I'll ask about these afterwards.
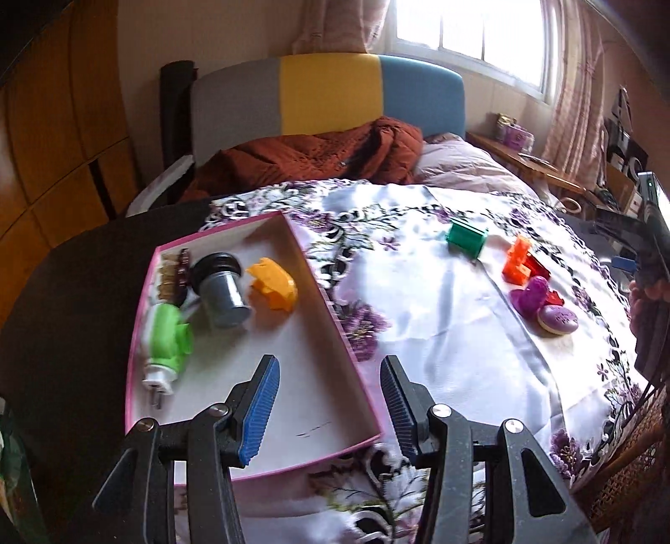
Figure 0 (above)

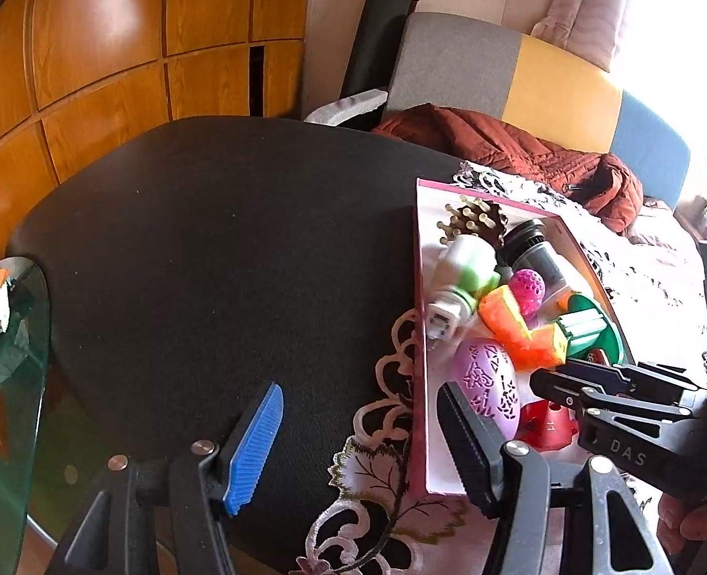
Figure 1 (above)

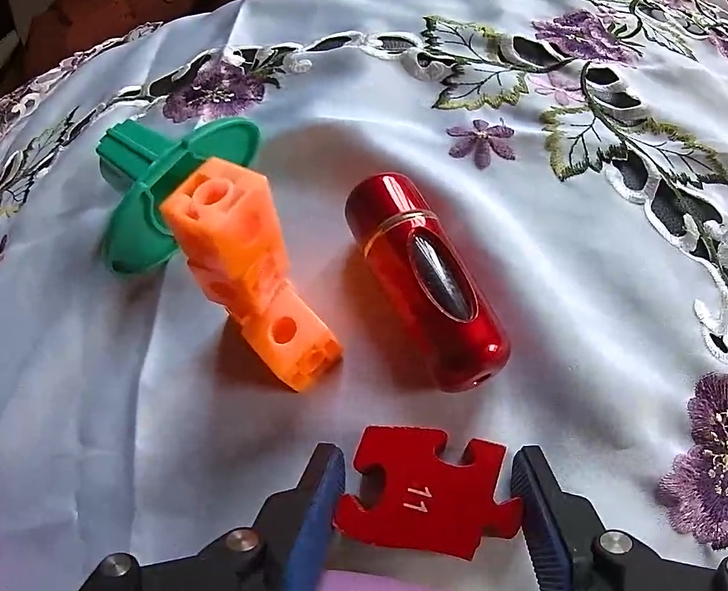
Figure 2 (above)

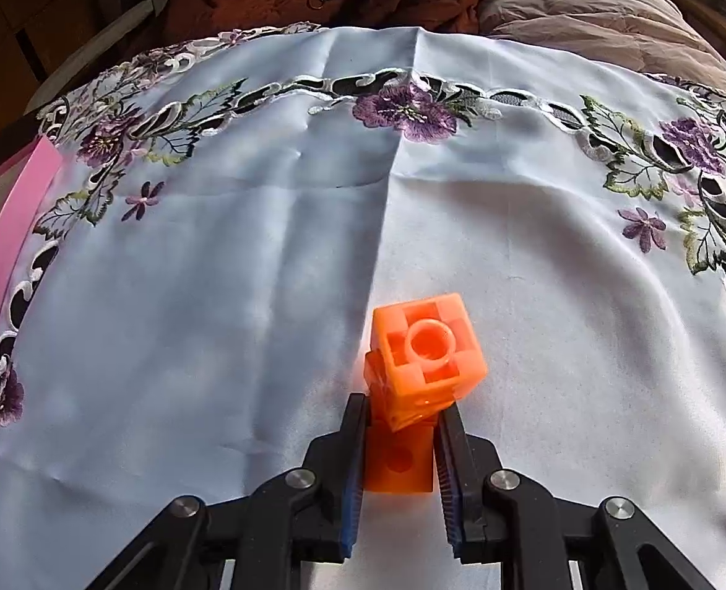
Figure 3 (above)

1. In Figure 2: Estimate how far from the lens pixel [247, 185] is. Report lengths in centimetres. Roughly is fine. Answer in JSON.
{"estimate_cm": 10}
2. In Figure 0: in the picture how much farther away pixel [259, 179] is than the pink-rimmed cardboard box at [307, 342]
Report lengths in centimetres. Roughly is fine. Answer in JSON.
{"estimate_cm": 38}
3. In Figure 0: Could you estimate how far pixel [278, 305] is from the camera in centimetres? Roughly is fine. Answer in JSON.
{"estimate_cm": 24}
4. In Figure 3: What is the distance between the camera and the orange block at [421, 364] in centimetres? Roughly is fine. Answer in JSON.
{"estimate_cm": 8}
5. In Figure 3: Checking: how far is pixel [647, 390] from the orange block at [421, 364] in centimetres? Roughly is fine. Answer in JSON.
{"estimate_cm": 10}
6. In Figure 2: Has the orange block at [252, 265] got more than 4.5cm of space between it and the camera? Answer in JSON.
{"estimate": true}
